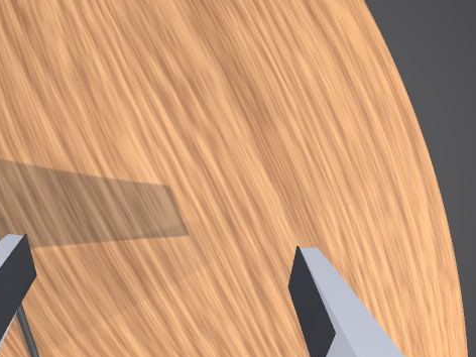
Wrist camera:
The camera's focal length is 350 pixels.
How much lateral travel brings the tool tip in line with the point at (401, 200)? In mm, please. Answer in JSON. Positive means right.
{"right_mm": 114}

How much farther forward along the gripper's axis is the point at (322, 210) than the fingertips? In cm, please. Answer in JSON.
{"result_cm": 4.1}

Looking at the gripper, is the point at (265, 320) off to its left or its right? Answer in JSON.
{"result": "right"}

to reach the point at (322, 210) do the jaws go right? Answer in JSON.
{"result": true}

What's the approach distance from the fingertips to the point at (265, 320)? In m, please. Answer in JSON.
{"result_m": 0.019}

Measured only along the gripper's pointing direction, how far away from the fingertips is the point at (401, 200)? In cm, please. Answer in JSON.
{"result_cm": 5.0}

